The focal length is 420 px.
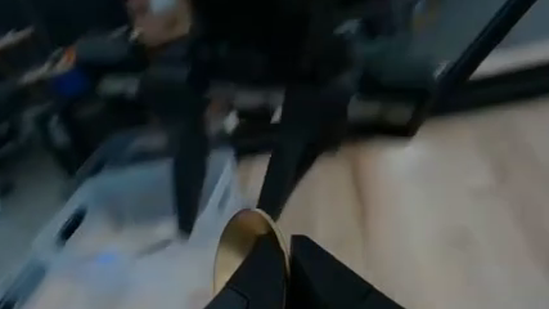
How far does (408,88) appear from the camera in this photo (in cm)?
19.9

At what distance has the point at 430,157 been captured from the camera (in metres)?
0.498

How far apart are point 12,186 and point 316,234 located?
11.432ft

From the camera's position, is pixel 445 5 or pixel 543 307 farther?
pixel 445 5

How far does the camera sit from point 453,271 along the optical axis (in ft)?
1.125

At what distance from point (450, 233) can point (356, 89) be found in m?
0.230

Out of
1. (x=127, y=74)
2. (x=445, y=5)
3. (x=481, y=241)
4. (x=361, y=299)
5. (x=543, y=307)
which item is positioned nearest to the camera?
(x=361, y=299)

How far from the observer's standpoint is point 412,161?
50.0 cm

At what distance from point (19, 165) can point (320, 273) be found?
407.7 cm

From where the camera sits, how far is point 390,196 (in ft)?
1.485

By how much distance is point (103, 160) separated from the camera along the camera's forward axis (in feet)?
1.856

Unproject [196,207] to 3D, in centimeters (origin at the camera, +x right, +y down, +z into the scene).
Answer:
(-3.8, 2.6, 19.8)

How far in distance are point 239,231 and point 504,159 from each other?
424 mm

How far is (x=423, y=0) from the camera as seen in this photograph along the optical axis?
3.631 metres

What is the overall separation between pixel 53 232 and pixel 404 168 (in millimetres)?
400

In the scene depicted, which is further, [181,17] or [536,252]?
[181,17]

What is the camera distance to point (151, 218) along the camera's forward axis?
1.709ft

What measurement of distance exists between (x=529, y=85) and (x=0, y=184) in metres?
3.471

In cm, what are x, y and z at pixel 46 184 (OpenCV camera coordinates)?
(-170.2, 22.4, 300.9)

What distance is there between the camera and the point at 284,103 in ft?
0.686

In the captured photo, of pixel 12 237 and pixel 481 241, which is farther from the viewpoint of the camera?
pixel 12 237

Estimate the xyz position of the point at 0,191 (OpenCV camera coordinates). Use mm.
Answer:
(-2085, 276, 3033)

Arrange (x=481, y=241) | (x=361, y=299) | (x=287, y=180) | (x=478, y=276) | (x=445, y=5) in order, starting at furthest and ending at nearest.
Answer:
1. (x=445, y=5)
2. (x=481, y=241)
3. (x=478, y=276)
4. (x=287, y=180)
5. (x=361, y=299)
